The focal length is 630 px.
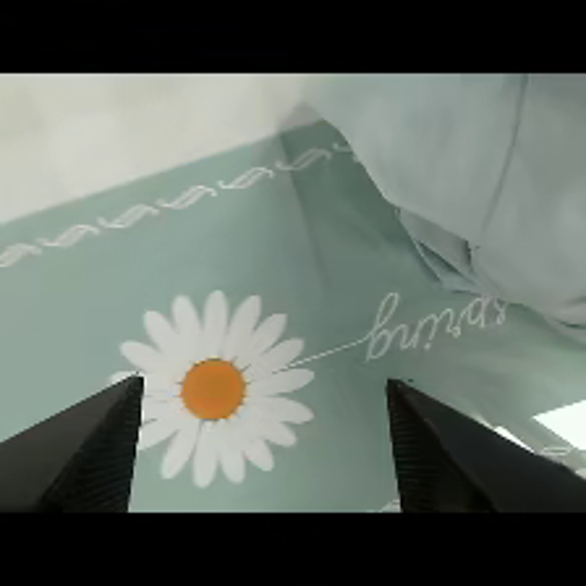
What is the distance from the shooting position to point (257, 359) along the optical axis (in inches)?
14.81

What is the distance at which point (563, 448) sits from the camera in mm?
411

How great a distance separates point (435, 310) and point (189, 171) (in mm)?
169

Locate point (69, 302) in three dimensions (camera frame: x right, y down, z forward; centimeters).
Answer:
(-11.6, -0.1, 35.9)

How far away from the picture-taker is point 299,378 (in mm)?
381

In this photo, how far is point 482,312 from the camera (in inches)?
15.33

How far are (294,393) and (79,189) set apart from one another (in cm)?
17.2

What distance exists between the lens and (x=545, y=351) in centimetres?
39.8

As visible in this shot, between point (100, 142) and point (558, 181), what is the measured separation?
0.893 feet

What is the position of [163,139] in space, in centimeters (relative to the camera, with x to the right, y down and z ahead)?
(-6.2, -9.2, 35.5)

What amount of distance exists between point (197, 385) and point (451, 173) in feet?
0.65

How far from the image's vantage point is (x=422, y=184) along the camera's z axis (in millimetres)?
374

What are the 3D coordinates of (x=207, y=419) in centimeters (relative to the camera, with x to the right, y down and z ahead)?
(-3.9, 7.0, 37.7)

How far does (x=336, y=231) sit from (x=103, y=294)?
5.52 inches

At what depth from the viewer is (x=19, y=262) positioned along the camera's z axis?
35.3cm

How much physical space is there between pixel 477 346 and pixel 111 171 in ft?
0.80

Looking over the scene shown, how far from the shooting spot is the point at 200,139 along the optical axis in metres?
0.36

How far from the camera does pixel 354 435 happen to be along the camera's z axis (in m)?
0.39
